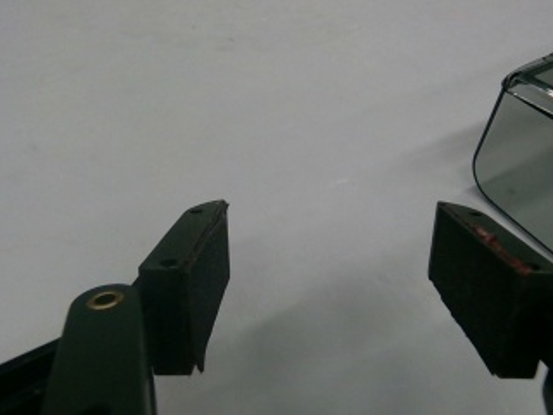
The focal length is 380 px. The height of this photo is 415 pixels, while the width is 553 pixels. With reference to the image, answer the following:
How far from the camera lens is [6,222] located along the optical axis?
15.3 centimetres

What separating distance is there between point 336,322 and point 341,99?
12.4cm

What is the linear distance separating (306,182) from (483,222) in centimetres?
8.7

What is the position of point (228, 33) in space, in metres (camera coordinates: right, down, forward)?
(-0.031, -0.116, 0.250)

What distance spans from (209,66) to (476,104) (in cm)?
15.1

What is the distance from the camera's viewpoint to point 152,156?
175 millimetres

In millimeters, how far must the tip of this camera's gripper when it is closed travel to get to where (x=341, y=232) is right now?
32

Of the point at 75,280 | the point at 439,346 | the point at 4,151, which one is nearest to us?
the point at 439,346

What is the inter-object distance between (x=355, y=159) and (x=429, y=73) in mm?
89

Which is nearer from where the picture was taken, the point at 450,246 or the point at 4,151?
the point at 450,246

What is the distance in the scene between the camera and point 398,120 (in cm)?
18.6

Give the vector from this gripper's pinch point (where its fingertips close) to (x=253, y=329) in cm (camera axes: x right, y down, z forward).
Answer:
(-2.2, 3.2, 0.8)

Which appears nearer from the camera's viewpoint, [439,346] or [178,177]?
[439,346]

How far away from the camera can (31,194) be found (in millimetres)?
163

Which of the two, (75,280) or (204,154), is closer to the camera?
(75,280)

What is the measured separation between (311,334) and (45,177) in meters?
0.135

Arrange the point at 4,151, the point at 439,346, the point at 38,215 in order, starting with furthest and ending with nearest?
the point at 4,151 → the point at 38,215 → the point at 439,346

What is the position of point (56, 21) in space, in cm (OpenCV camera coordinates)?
(-15.4, -13.0, 26.8)

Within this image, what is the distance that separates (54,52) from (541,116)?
266mm

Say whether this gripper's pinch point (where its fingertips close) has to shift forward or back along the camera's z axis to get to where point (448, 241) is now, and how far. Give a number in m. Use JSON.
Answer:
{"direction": "back", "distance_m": 0.025}

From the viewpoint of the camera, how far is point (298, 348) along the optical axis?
4.56 inches

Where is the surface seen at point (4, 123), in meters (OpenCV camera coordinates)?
(-0.137, -0.042, 0.195)

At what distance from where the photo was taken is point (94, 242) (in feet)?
0.477

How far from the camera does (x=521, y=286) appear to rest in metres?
0.065

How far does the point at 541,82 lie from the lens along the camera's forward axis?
116mm

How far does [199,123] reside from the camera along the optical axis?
0.623 feet

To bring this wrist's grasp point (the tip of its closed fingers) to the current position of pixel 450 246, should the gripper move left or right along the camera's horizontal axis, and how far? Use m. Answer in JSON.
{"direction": "right", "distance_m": 0.026}
